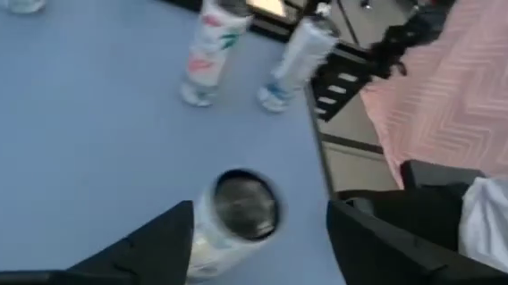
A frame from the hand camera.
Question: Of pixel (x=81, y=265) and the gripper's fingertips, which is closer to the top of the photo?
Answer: the gripper's fingertips

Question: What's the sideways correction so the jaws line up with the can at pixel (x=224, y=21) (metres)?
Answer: 0.022 m to the left

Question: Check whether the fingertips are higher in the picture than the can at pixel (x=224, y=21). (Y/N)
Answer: N

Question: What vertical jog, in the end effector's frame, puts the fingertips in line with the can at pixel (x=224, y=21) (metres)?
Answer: 0.095 m up

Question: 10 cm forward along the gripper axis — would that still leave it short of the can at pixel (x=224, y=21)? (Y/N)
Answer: Y

